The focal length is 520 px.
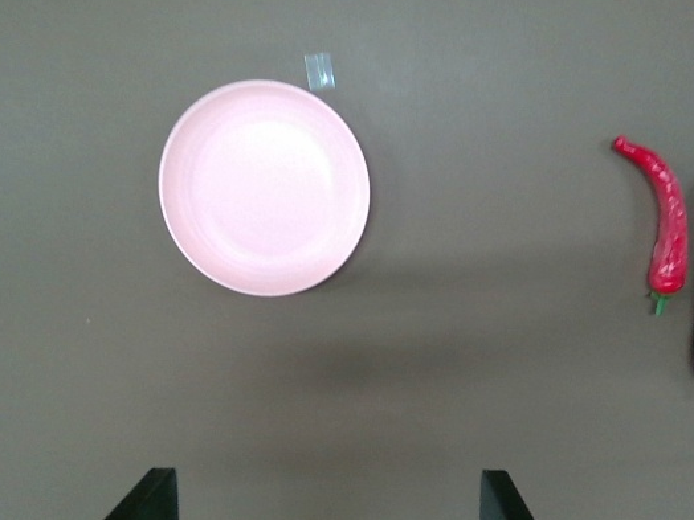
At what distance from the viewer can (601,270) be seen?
19.69 inches

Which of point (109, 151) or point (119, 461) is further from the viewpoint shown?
point (119, 461)

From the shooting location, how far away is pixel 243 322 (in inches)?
21.02

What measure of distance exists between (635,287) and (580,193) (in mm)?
112

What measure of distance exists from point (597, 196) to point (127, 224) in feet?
1.52

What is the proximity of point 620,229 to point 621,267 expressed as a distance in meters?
0.04

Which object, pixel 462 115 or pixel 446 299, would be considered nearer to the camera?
pixel 462 115

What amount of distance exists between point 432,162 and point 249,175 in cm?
17.5

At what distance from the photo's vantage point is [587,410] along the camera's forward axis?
1.725 feet

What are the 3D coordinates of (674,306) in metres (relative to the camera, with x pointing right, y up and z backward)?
(0.330, -0.047, -0.501)

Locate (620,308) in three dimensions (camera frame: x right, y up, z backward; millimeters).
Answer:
(276, -50, -505)

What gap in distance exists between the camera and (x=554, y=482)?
0.54m

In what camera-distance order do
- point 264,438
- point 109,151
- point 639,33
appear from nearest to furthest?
point 639,33
point 109,151
point 264,438

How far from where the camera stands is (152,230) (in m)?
0.52

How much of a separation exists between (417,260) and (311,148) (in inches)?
5.84

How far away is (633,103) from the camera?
18.57 inches

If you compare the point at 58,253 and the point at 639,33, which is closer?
the point at 639,33

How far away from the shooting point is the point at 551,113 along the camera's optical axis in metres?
0.48

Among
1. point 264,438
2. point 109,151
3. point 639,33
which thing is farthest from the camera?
point 264,438

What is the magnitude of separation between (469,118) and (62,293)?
0.45m

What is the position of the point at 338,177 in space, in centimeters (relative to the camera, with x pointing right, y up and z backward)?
(-0.8, 7.7, -49.1)

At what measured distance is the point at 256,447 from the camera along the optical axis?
55.8 cm

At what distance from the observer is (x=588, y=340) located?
0.51 m
